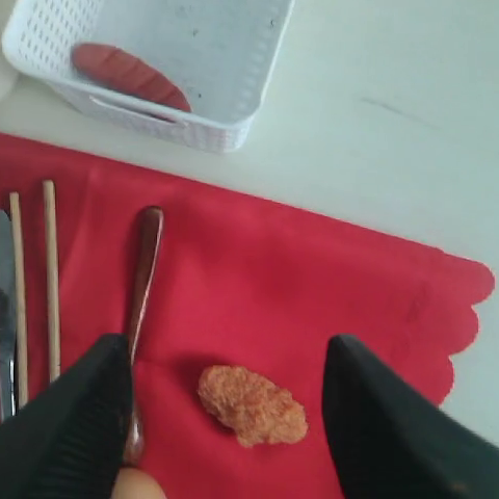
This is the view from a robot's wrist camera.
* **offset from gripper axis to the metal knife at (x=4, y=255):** Left: 148 millimetres and down: 64 millimetres
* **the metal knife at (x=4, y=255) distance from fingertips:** 273 millimetres
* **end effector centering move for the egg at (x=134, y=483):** Left: 53 millimetres and down: 172 millimetres
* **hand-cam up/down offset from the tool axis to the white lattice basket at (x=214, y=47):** Up: 67 millimetres
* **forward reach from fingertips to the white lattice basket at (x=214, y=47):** 289 millimetres
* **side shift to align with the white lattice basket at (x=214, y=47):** Left: 6 millimetres
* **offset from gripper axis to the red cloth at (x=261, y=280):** Right: 25 millimetres and down: 76 millimetres
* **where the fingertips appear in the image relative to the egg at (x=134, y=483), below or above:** Above
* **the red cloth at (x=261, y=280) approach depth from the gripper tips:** 205 millimetres
